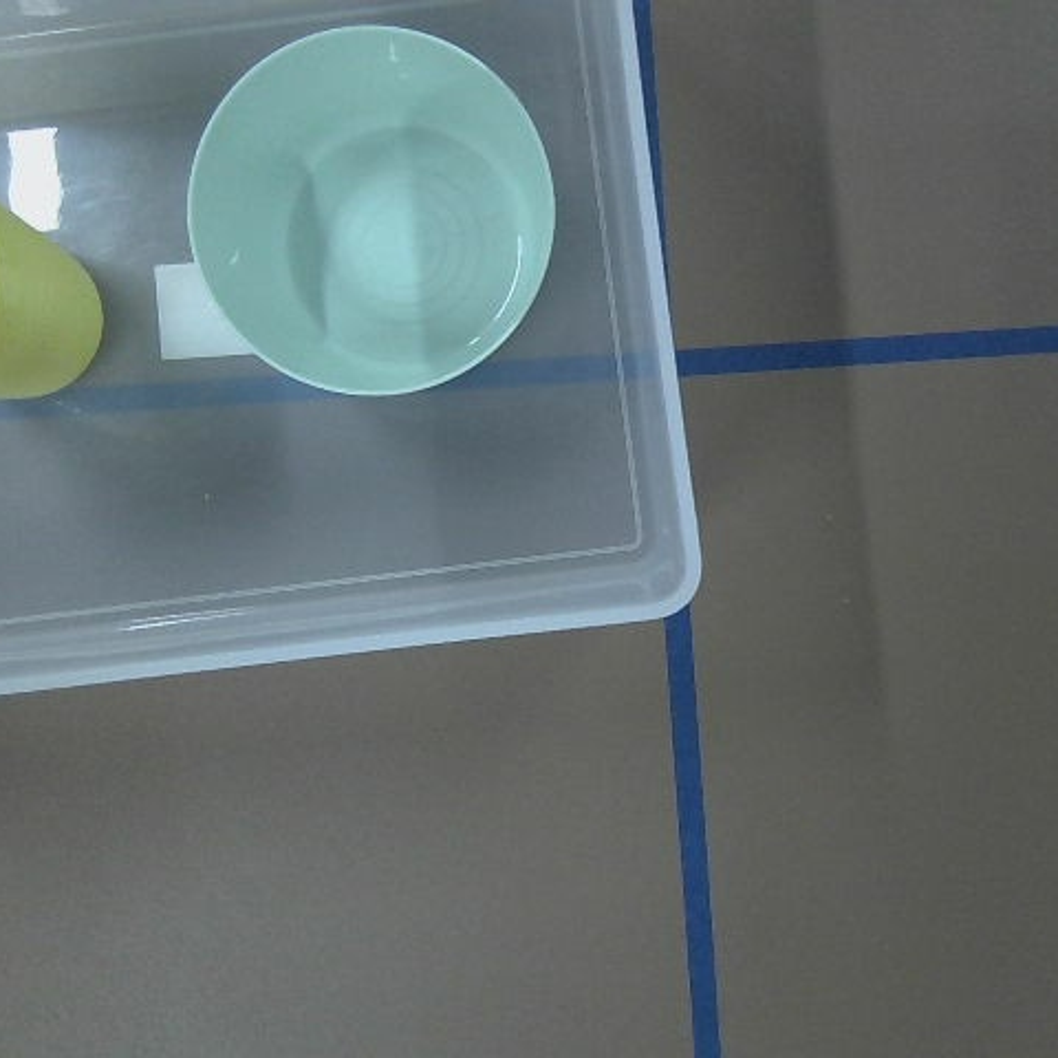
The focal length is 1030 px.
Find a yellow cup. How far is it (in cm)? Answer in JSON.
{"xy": [25, 296], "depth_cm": 32.1}
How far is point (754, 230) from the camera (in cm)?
38.3
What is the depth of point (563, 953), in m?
0.385
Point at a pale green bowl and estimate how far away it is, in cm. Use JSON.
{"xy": [373, 197], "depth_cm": 37.9}
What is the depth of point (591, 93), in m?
0.382
